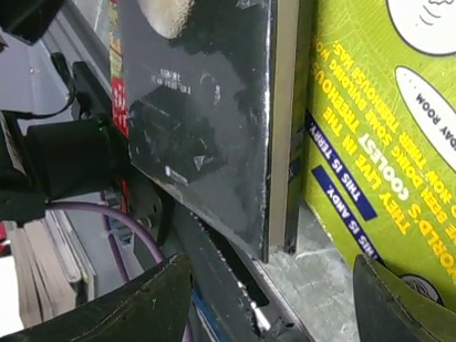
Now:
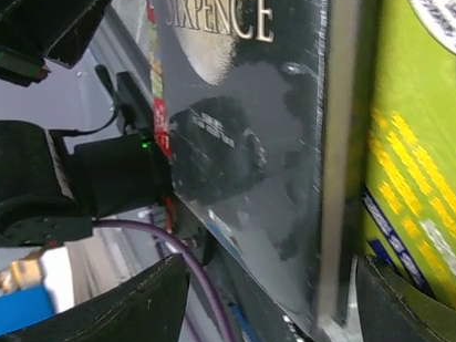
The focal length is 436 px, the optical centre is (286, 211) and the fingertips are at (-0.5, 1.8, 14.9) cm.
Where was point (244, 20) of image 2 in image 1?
out of view
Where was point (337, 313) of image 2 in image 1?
[285, 244]
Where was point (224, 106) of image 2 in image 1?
[182, 57]
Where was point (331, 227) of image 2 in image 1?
[279, 148]
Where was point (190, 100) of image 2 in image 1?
[149, 60]
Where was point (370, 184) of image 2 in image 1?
[314, 112]
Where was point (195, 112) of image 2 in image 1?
[154, 71]
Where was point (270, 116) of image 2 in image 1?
[225, 54]
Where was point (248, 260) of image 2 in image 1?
[203, 203]
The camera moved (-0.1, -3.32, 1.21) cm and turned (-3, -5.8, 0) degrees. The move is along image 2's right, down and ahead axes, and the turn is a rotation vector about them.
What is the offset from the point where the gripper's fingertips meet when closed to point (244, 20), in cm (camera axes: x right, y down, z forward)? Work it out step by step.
Match in image 1: out of view, so can't triangulate
Depth ≈ 14.0 cm
Right of the camera = (x − centre x) × depth / focal length = (244 − 286) × 14.0 / 436 = -1.3 cm
Down from the camera = (y − centre y) × depth / focal length = (20 − 211) × 14.0 / 436 = -6.1 cm
From the fingertips = (right, down, depth) − fingertips = (-1.3, -6.1, 14.0) − (-0.5, 1.8, 14.9) = (-0.8, -7.9, -0.9) cm
Between the fingers? no
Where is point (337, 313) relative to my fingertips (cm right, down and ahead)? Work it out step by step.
Match in image 1: (285, 244)
Lens distortion: small
Without the rotation = (285, 244) rotated by (3, 5.8, 0) degrees = (329, 221)
Disparity in y = 221 − 313 = -92 px
Pixels from centre = 221 − 211 = 10 px
Depth = (focal length × move down − pixels from centre × move ahead) / disparity = (436 × (-3.32) − 10 × 1.21) / (-92) = (-1447.52 − 12.1) / (-92) = -1459.62 / (-92) = 15.9 cm
Right of the camera = (x − centre x) × depth / focal length = (337 − 286) × 15.9 / 436 = 1.9 cm
Down from the camera = (y − centre y) × depth / focal length = (313 − 211) × 15.9 / 436 = 3.7 cm
From the fingertips = (right, down, depth) − fingertips = (1.9, 3.7, 15.9) − (-0.5, 1.8, 14.9) = (2.4, 1.9, 1.0) cm
Between the fingers? no
